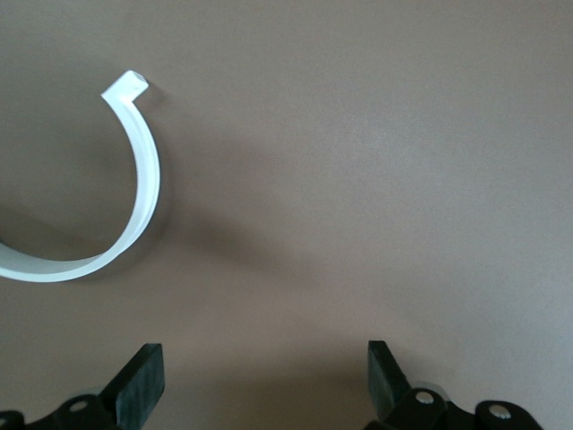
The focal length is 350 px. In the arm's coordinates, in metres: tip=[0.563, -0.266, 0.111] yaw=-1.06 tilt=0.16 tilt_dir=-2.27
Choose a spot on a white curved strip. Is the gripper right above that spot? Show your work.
White curved strip: at (138, 207)
Spot straight below the gripper: (267, 260)
Error right in the image ≈ -0.091 m
Error up in the image ≈ 0.050 m
Image right, in the arm's axes = (cos(yaw), sin(yaw)) = (cos(-1.06), sin(-1.06)) = (0.489, -0.872)
Image up, in the arm's axes = (-sin(yaw), cos(yaw)) = (0.872, 0.489)
Move = error right × image right + error up × image up = -0.091 × (0.489, -0.872) + 0.050 × (0.872, 0.489) = (-0.001, 0.104) m
Goal = tip + move = (0.563, -0.266) + (-0.001, 0.104) = (0.562, -0.162) m
Distance to move = √((-0.001)² + 0.104²) = 0.104 m
Lined up (within 0.02 m)? 0.104 ≥ 0.02, so no
